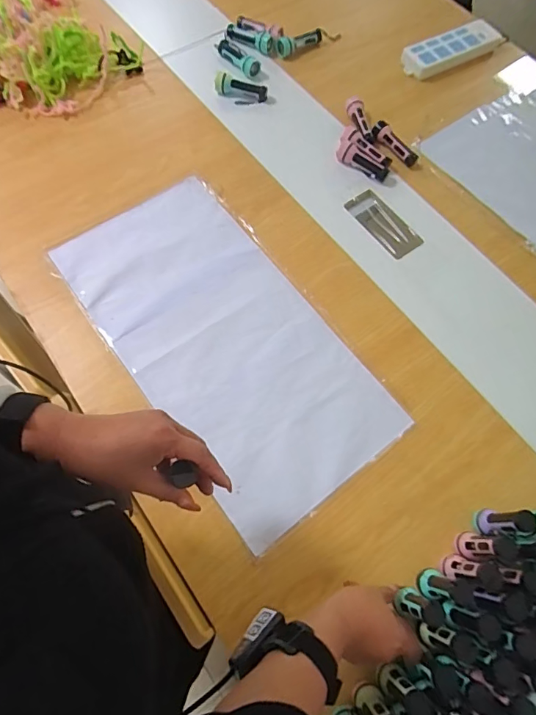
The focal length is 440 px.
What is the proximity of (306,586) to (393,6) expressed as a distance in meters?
1.232

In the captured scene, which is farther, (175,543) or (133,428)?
(175,543)

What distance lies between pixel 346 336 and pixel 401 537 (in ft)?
1.009

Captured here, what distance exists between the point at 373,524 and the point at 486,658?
184mm

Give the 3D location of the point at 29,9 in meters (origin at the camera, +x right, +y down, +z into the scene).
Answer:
(-0.466, -0.682, 0.855)

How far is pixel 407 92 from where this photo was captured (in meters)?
0.939

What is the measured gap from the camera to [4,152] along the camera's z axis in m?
0.835

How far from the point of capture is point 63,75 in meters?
0.869

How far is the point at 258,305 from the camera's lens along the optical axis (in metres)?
0.723

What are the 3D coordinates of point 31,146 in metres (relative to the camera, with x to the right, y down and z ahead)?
(-0.449, -0.402, 0.832)

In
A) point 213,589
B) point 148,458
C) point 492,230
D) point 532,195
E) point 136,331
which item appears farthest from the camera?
point 532,195

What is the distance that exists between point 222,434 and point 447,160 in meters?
0.721

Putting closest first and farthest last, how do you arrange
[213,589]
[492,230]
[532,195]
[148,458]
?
[148,458]
[213,589]
[492,230]
[532,195]

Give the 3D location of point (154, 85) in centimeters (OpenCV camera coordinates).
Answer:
(-23.6, -56.5, 90.7)

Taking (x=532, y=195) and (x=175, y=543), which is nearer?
(x=175, y=543)

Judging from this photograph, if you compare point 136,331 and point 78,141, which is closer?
point 136,331

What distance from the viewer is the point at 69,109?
85.6cm

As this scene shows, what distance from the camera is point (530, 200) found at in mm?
890

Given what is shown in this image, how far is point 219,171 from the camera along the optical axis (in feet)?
2.719

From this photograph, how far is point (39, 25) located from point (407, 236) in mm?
815

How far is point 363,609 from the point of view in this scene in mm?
459

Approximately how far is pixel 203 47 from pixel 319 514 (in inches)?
38.04

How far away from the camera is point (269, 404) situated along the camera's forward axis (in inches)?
25.92
